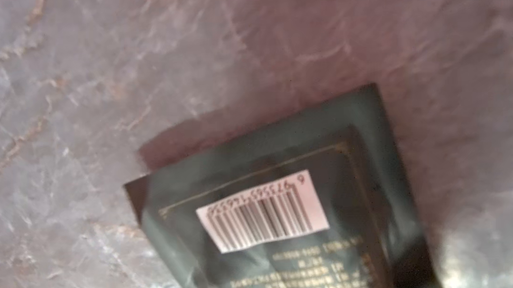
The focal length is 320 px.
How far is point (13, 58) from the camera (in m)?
0.108
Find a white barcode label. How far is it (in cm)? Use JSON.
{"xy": [273, 212], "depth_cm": 9.2}
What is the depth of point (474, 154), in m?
0.077
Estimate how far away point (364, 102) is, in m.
0.078
